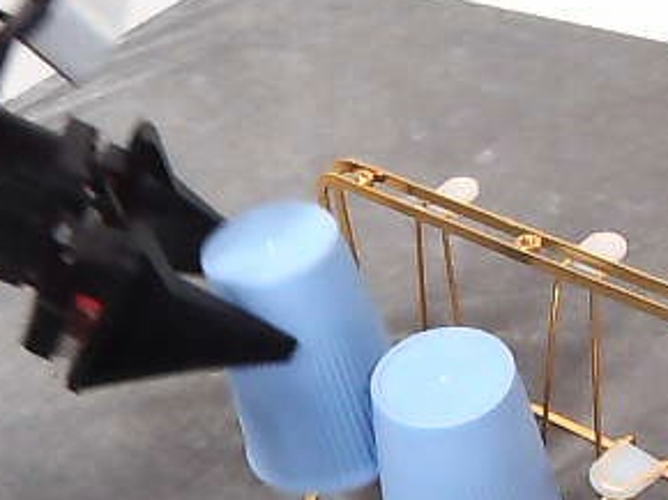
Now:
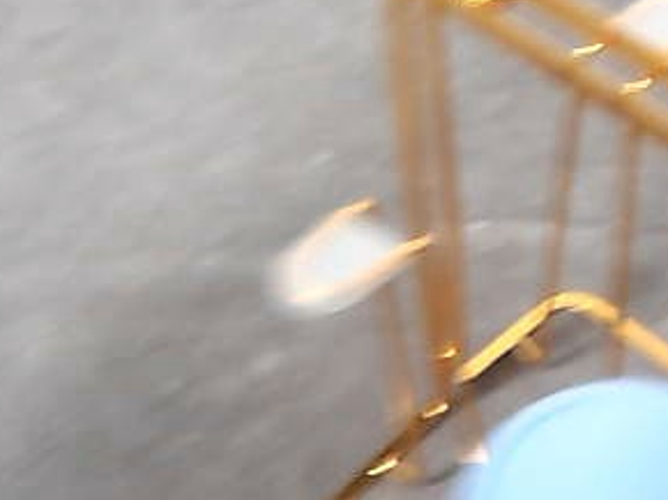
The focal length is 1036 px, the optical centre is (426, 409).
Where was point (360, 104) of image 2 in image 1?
hidden
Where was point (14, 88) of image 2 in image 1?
hidden
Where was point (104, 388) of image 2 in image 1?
[158, 451]
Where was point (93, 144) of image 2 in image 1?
hidden
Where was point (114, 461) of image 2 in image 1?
[168, 489]
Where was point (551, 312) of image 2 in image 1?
hidden
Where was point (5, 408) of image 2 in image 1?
[94, 469]
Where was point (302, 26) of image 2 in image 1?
hidden
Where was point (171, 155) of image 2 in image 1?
hidden
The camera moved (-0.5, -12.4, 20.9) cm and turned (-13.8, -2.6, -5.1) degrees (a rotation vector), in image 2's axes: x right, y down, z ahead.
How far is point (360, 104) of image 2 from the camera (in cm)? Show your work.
Match in image 1: hidden, so can't triangulate
Depth: about 44.0 cm
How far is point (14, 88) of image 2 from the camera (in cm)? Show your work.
Match in image 1: hidden, so can't triangulate
Depth: about 46.8 cm
